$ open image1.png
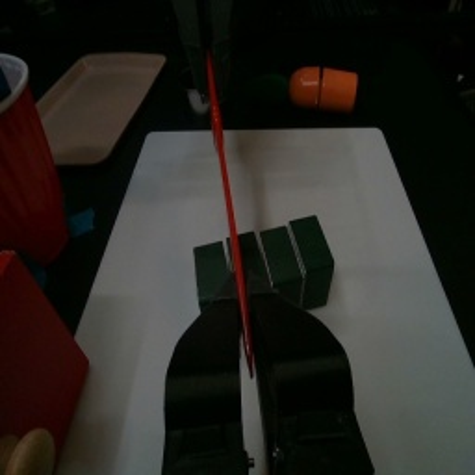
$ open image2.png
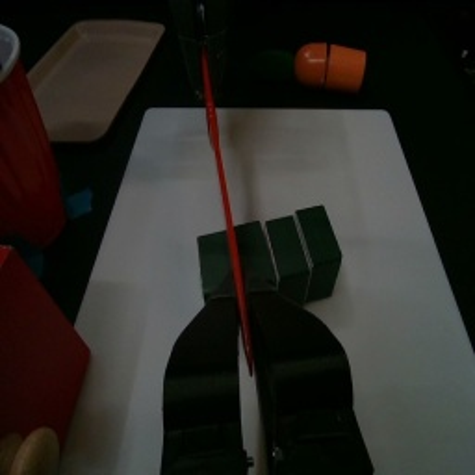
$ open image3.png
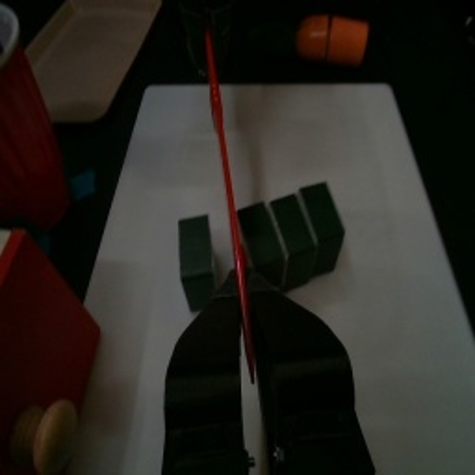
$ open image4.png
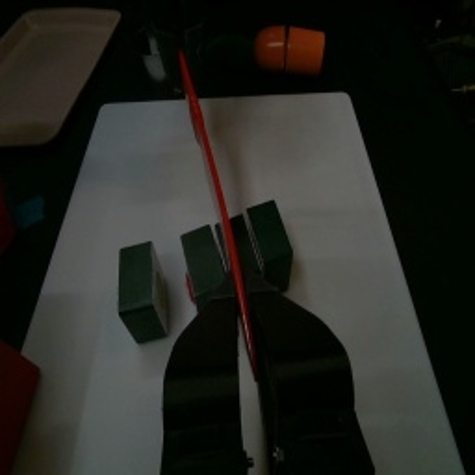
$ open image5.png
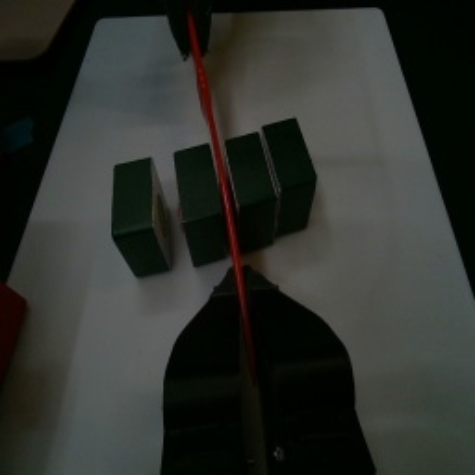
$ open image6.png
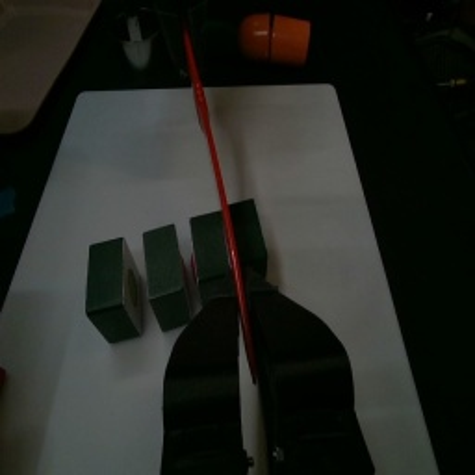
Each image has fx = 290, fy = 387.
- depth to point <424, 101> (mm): 259
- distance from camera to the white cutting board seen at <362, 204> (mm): 210
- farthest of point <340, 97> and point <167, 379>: point <340, 97>
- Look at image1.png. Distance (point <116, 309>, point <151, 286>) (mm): 27
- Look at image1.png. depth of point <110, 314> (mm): 200
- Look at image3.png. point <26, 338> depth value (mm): 121
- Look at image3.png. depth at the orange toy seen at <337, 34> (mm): 278
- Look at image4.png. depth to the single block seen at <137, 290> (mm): 157
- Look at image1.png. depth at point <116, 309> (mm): 202
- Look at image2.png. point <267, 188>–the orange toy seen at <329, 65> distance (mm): 127
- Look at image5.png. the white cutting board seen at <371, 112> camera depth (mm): 194
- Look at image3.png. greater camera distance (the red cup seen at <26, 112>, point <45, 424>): red cup seen at <26, 112>
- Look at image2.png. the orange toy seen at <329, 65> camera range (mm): 285
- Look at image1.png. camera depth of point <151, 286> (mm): 210
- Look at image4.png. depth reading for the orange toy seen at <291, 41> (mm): 274
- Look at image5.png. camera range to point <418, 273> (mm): 150
